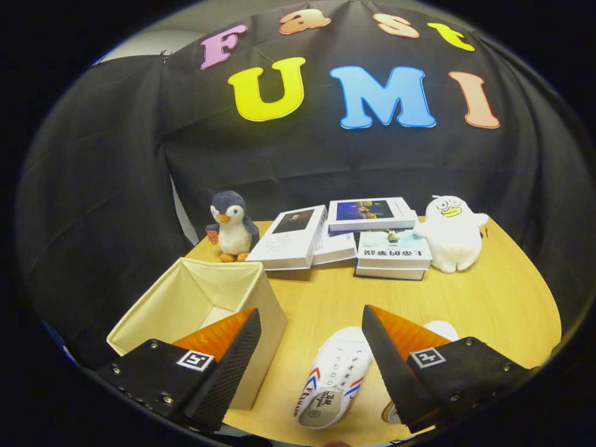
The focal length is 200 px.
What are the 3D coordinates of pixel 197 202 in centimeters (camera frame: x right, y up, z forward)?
(-54.9, 13.4, 101.6)

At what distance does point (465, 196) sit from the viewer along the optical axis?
2.130ft

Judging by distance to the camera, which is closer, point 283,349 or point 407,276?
point 283,349

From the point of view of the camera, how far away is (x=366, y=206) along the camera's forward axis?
22.89 inches

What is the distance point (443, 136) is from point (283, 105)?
644mm

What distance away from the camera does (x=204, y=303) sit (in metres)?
0.391

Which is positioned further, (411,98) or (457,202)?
(411,98)

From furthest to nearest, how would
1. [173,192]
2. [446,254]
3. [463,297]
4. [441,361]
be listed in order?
[173,192] → [446,254] → [463,297] → [441,361]

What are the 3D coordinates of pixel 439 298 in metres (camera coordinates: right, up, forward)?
(0.292, -0.176, 0.319)

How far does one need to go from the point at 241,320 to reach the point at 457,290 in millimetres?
440

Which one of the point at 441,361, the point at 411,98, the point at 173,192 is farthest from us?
the point at 173,192

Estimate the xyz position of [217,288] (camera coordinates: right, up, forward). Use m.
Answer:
(-0.159, -0.143, 0.359)

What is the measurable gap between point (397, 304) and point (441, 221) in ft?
0.774

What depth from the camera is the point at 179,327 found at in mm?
310

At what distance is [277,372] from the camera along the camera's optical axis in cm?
25.6

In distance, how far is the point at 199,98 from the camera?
0.715m

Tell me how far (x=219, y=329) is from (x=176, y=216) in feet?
3.696

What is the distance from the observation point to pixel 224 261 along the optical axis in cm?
61.4

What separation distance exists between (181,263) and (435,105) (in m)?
0.970

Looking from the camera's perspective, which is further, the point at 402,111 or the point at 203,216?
the point at 203,216

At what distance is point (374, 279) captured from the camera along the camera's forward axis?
42.1cm

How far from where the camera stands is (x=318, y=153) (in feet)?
2.494

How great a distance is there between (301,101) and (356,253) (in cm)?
67.5
